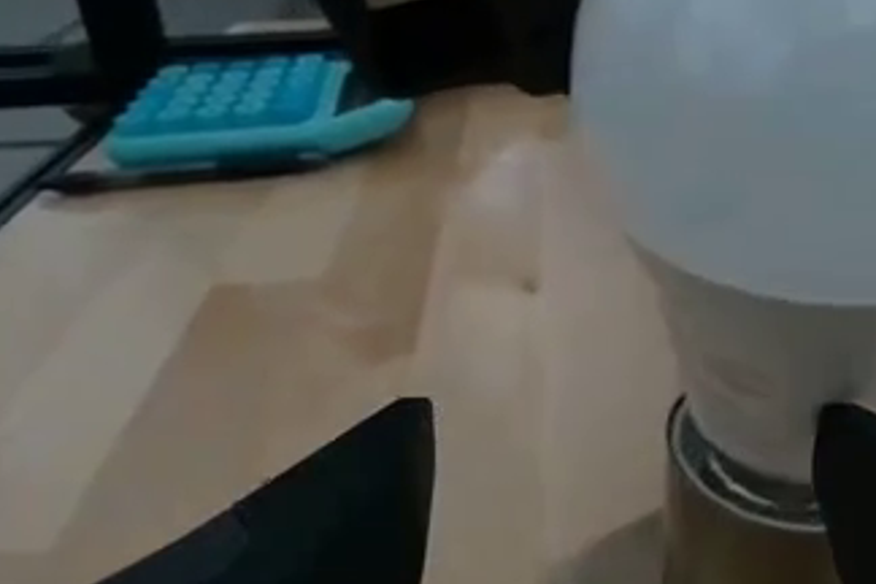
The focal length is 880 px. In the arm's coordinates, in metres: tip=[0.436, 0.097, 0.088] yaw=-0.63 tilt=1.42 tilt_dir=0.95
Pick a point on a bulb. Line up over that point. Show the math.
Bulb: at (858, 36)
Where the gripper would land: (622, 430)
Offset right in the image: about 0.022 m
Offset up in the image: about -0.005 m (as if seen from straight overhead; perspective puts the point's pixel above the landing spot)
Image right, in the arm's axes = (cos(yaw), sin(yaw)) = (cos(-0.63), sin(-0.63)) = (0.808, -0.589)
Image up, in the arm's axes = (-sin(yaw), cos(yaw)) = (0.589, 0.808)
Move = offset right * image right + offset up * image up = 0.022 * (0.808, -0.589) + (-0.005) * (0.589, 0.808) = (0.015, -0.017) m
New position = tip + move = (0.436, 0.097) + (0.015, -0.017) = (0.451, 0.080) m
Distance to move = sqrt(0.015^2 + (-0.017)^2) = 0.023 m
Lined up already (within 0.02 m)? 0.023 >= 0.02, so no
